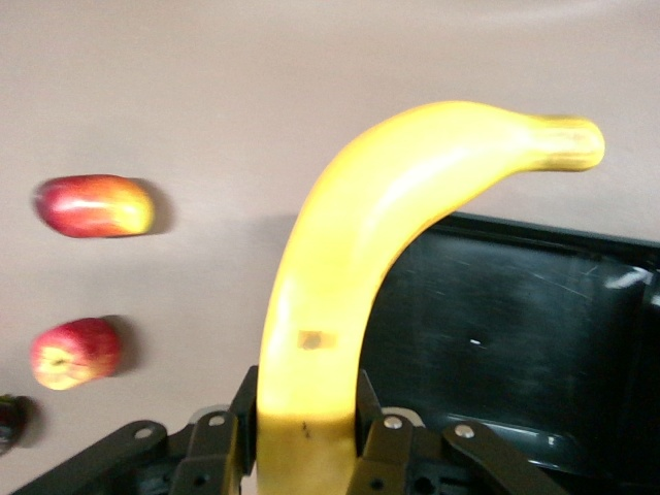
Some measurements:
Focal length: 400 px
point [567, 66] distance from lens:
37.2 centimeters.
point [604, 366] camera range:
38.1 centimeters.
straight-line distance point [509, 281] to point [567, 66]:
20.9 centimeters.
range to point [519, 322]:
39.0 centimeters.
sensor-to-point [176, 99] distance:
41.9 centimeters.
lens-to-point [509, 281] distance:
38.9 centimeters.
lens-to-point [258, 33] distance:
40.5 centimeters.
